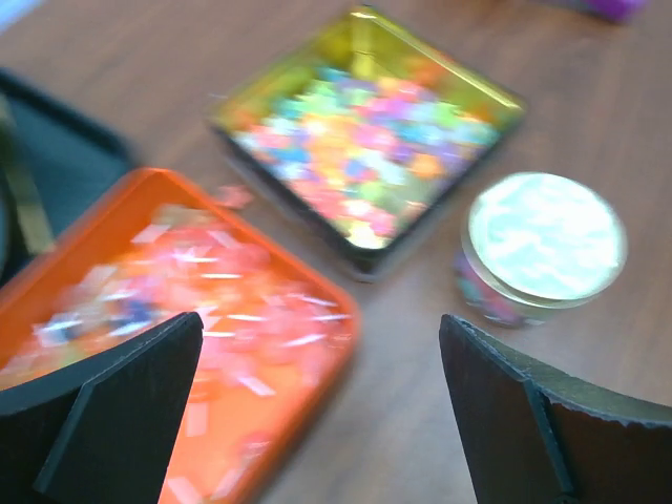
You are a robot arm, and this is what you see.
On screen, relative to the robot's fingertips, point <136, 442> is lower.
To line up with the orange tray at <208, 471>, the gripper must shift left.
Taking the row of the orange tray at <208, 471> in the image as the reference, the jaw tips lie above it.
